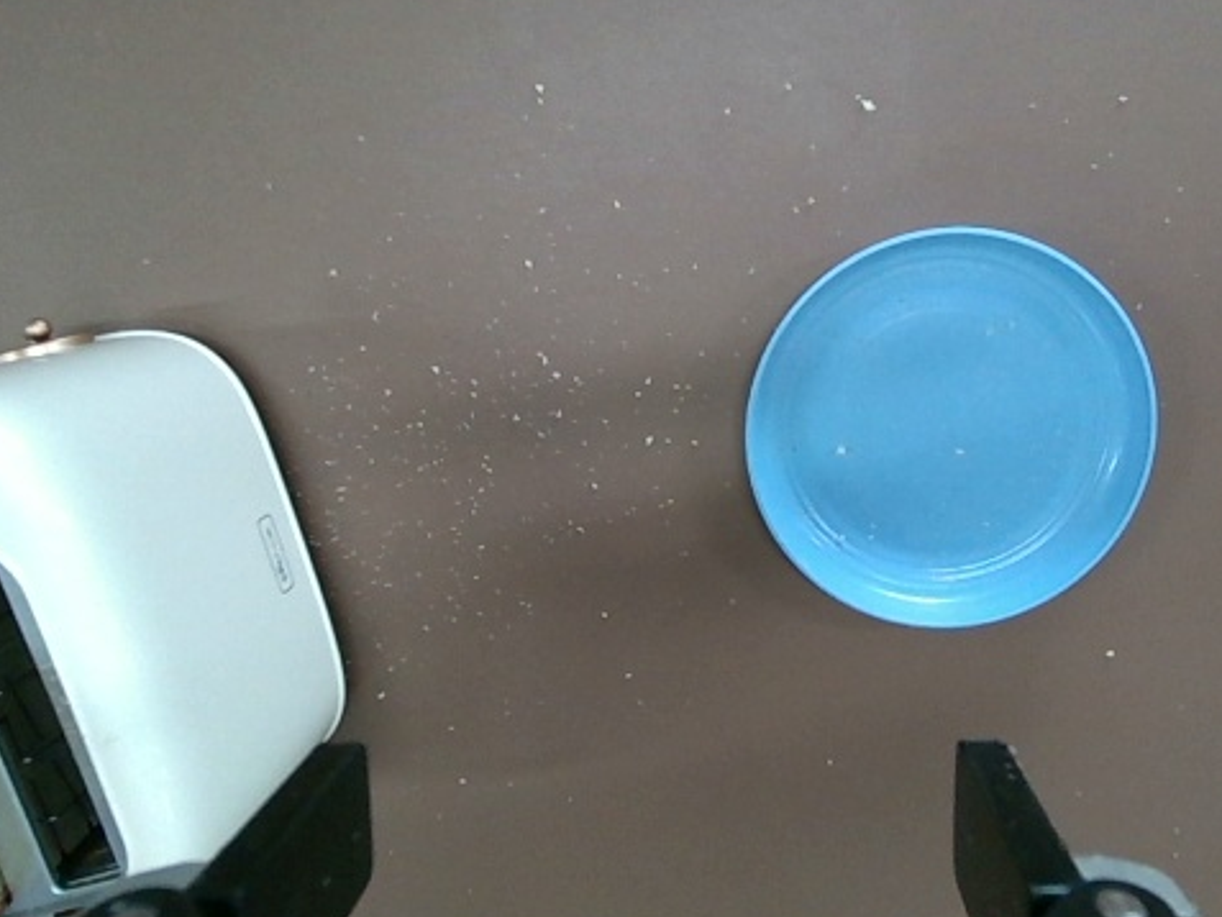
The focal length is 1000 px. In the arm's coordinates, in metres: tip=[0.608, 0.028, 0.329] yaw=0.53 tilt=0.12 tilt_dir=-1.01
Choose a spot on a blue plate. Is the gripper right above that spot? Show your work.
Blue plate: pixel (956, 400)
Spot straight below the gripper: (704, 373)
Offset right in the image ≈ 0.124 m
Offset up in the image ≈ -0.016 m
Image right, in the arm's axes = (cos(yaw), sin(yaw)) = (cos(0.53), sin(0.53)) = (0.863, 0.506)
Image up, in the arm's axes = (-sin(yaw), cos(yaw)) = (-0.506, 0.863)
Move = offset right · image right + offset up · image up = 0.124 · (0.863, 0.506) + (-0.016) · (-0.506, 0.863) = (0.115, 0.049) m
Goal = tip + move = (0.608, 0.028) + (0.115, 0.049) = (0.723, 0.077) m
Distance to move = √(0.115² + 0.049²) = 0.125 m
Lined up (within 0.02 m)? 0.125 ≥ 0.02, so no
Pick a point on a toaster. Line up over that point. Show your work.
Toaster: pixel (119, 631)
Spot straight below the gripper: (704, 373)
Offset right in the image ≈ -0.208 m
Offset up in the image ≈ -0.058 m
Image right, in the arm's axes = (cos(yaw), sin(yaw)) = (cos(0.53), sin(0.53)) = (0.863, 0.506)
Image up, in the arm's axes = (-sin(yaw), cos(yaw)) = (-0.506, 0.863)
Move = offset right · image right + offset up · image up = -0.208 · (0.863, 0.506) + (-0.058) · (-0.506, 0.863) = (-0.150, -0.155) m
Goal = tip + move = (0.608, 0.028) + (-0.150, -0.155) = (0.458, -0.127) m
Distance to move = √((-0.150)² + (-0.155)²) = 0.216 m
Lined up to begin with (within 0.02 m)? 0.216 ≥ 0.02, so no
